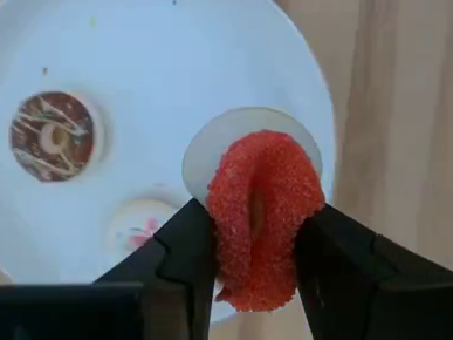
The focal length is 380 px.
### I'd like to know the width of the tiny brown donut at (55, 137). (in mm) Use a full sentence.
The true width of the tiny brown donut at (55, 137) is 43 millimeters.

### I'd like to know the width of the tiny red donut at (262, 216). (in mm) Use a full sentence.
The true width of the tiny red donut at (262, 216) is 23 millimeters.

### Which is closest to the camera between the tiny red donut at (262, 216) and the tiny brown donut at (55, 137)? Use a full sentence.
In the comparison between the tiny red donut at (262, 216) and the tiny brown donut at (55, 137), the closer to the camera is the tiny red donut.

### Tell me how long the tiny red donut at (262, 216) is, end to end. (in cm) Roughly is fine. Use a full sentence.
Judging from the image, the tiny red donut at (262, 216) is about 5 centimeters long.

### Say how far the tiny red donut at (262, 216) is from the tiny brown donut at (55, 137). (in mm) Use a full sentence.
The estimated distance from the tiny brown donut at (55, 137) to the tiny red donut at (262, 216) is 139 millimeters.

